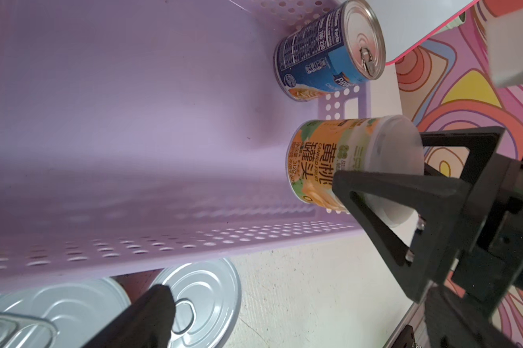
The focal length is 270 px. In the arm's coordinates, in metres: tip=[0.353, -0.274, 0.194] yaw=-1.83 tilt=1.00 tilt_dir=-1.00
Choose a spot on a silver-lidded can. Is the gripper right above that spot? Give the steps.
Silver-lidded can: at (330, 57)
Where the gripper would land: (185, 264)
Offset right in the picture: about 0.138 m
Offset up in the picture: about 0.178 m
Picture right, in the arm's axes = (cos(yaw), sin(yaw)) = (cos(-1.83), sin(-1.83)) = (-0.256, -0.967)
Picture up, in the arm's axes = (-sin(yaw), cos(yaw)) = (0.967, -0.256)
Move = offset right * picture right + offset up * picture up = 0.138 * (-0.256, -0.967) + 0.178 * (0.967, -0.256) = (0.137, -0.179) m
Goal = tip + move = (0.353, -0.274) + (0.137, -0.179) = (0.490, -0.453) m
Distance to move = sqrt(0.137^2 + (-0.179)^2) = 0.225 m
Lined up (within 0.02 m)? 0.225 >= 0.02, so no
